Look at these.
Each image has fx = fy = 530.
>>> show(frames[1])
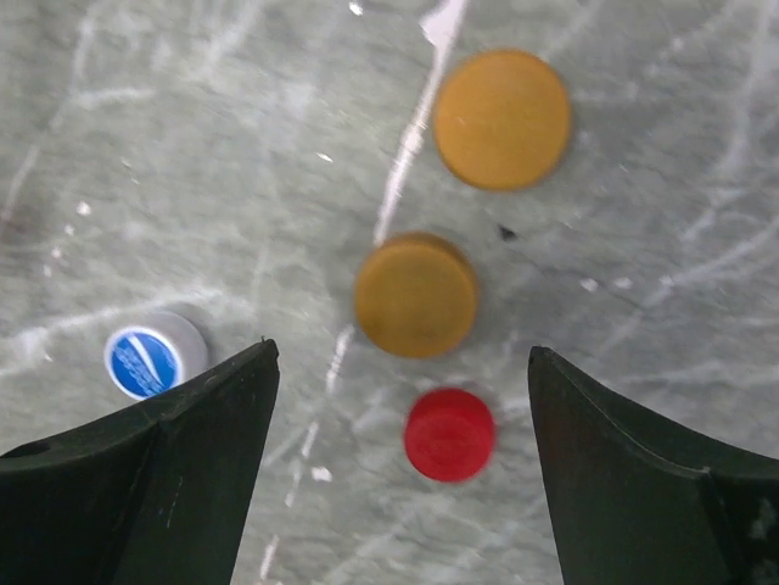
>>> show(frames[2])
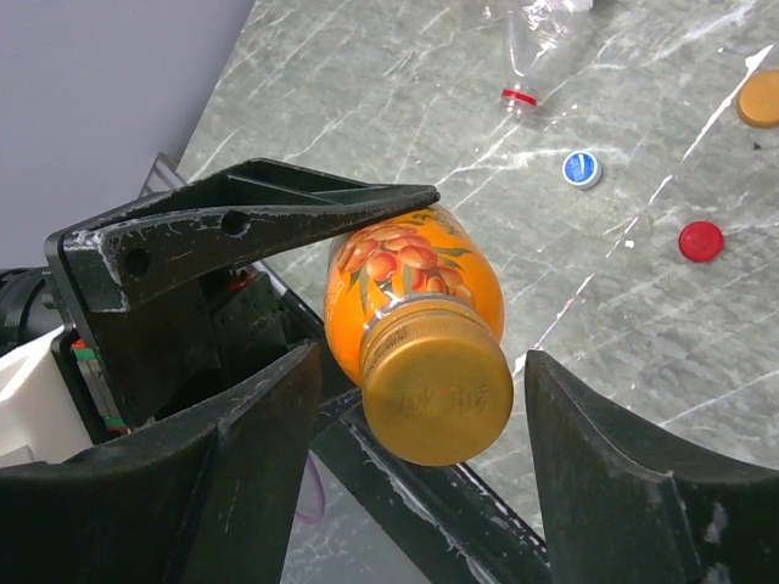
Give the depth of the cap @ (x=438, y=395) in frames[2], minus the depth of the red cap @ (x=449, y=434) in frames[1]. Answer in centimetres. -4.6 cm
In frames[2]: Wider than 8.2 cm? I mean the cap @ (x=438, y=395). no
